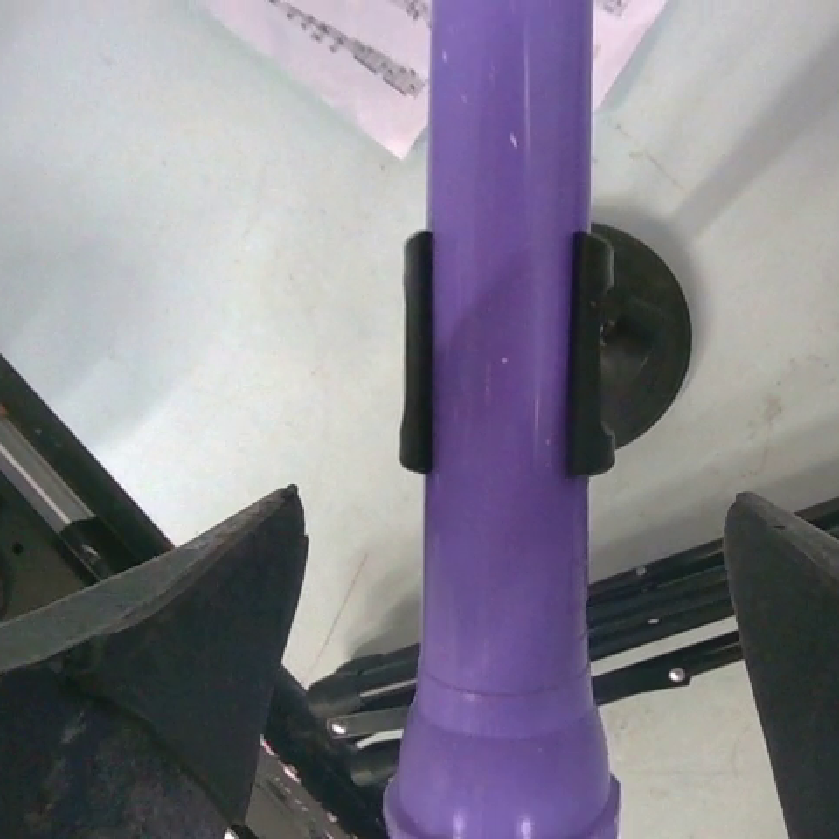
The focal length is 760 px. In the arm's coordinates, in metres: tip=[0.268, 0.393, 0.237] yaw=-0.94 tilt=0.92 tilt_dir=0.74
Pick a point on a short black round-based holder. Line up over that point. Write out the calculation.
Short black round-based holder: at (647, 313)
Spot straight below the gripper: (513, 505)
Gap right in the image ≈ 0.032 m
Gap up in the image ≈ 0.069 m
Image right, in the arm's axes = (cos(yaw), sin(yaw)) = (cos(-0.94), sin(-0.94)) = (0.590, -0.808)
Image up, in the arm's axes = (-sin(yaw), cos(yaw)) = (0.808, 0.590)
Move = gap right * image right + gap up * image up = 0.032 * (0.590, -0.808) + 0.069 * (0.808, 0.590) = (0.075, 0.015) m
Goal = tip + move = (0.268, 0.393) + (0.075, 0.015) = (0.343, 0.408) m
Length of the move = sqrt(0.075^2 + 0.015^2) = 0.076 m
Lined up to begin with (within 0.02 m)? 0.076 >= 0.02, so no
